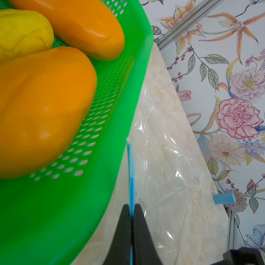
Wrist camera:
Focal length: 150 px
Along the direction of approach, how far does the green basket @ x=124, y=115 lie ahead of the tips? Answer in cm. 4.0 centimeters.
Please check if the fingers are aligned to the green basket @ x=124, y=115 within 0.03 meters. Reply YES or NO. NO.
